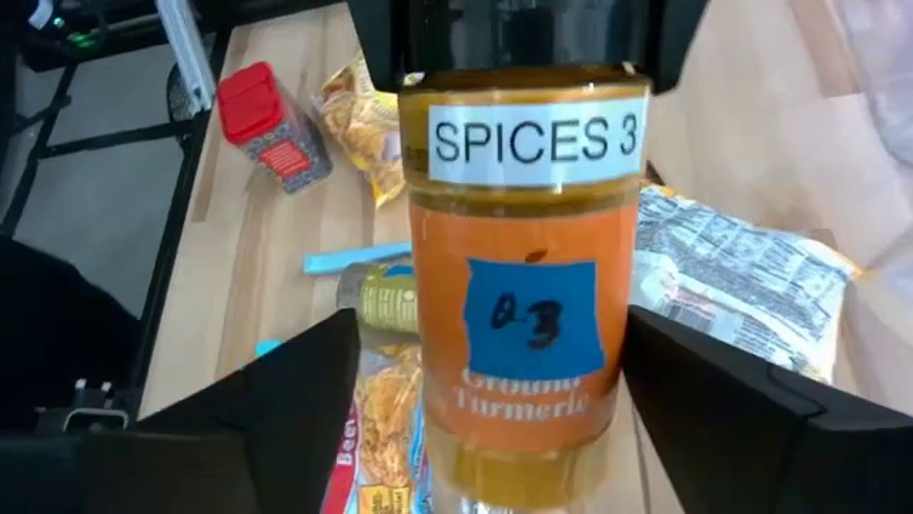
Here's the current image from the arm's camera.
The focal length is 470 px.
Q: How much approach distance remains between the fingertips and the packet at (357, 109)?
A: Approx. 28.2 centimetres.
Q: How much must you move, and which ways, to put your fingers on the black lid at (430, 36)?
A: Move 1.4 centimetres to the left, 6.2 centimetres up and 1.2 centimetres back.
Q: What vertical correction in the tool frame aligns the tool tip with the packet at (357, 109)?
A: You need 3.4 centimetres up.
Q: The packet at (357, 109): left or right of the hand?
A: left
